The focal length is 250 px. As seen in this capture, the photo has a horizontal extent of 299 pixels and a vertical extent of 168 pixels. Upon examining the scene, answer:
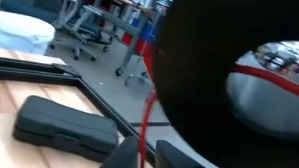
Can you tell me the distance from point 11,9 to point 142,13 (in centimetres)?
167.5

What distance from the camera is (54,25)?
99.82 inches

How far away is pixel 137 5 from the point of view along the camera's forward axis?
131.55 inches

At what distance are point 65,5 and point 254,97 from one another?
296.0 cm

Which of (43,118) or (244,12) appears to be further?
(43,118)

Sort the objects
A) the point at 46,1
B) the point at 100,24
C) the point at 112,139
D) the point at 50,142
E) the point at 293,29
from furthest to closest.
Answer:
the point at 100,24 → the point at 46,1 → the point at 112,139 → the point at 50,142 → the point at 293,29

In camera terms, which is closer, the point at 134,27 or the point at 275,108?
the point at 275,108

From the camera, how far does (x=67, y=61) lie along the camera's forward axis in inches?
120.85

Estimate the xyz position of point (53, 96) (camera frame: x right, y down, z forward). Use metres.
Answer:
(-0.202, 0.026, 0.506)

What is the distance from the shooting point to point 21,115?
330 millimetres

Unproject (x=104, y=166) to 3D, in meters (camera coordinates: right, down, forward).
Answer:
(-0.014, 0.026, 0.074)

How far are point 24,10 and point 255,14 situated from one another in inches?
101.83

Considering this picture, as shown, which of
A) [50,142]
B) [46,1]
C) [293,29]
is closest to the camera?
[293,29]

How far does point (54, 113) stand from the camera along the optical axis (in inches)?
14.60

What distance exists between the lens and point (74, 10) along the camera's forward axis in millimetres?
3205

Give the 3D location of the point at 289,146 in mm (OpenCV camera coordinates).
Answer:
(44, 20, 81)

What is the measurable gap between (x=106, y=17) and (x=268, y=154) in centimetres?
365.7

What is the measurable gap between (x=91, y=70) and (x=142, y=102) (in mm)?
796

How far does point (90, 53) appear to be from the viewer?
3615 mm

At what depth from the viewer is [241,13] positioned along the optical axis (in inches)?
2.65

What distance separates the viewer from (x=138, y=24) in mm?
3414

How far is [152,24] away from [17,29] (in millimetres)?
2121
